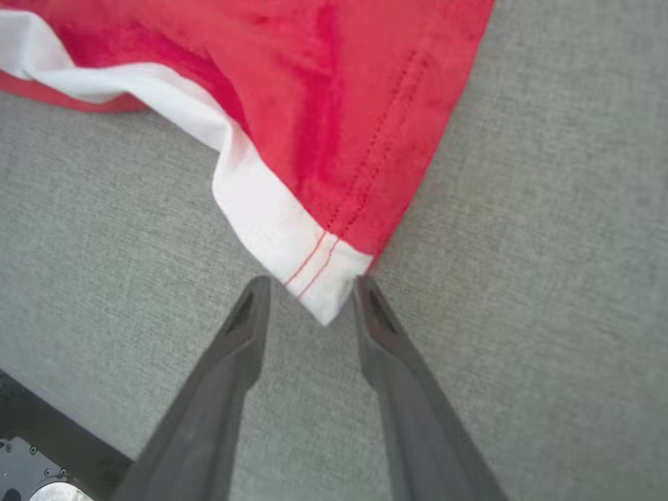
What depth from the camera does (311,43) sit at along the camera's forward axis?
0.11m

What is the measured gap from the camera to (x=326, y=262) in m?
0.10

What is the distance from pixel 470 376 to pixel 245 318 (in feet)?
0.22

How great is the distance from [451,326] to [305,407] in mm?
53

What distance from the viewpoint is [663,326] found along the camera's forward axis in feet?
0.31

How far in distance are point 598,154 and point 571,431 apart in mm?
81

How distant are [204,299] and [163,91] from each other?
7.0 cm

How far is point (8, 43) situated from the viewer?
12.2 cm

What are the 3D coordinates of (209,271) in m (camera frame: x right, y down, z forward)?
(-0.044, 0.007, 0.117)

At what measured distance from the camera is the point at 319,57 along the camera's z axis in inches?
4.39

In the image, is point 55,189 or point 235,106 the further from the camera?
point 55,189

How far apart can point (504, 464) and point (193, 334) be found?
106 millimetres

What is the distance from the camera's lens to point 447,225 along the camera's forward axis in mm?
106

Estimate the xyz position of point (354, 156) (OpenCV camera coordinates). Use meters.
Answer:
(0.006, -0.029, 0.105)

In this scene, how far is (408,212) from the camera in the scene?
10.8cm

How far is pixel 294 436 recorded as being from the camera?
11.0 centimetres

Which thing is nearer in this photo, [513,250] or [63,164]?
[513,250]

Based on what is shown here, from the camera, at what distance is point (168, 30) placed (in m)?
0.11

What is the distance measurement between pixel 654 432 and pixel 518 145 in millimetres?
90

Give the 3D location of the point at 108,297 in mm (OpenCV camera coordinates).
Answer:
(-86, 18, 125)
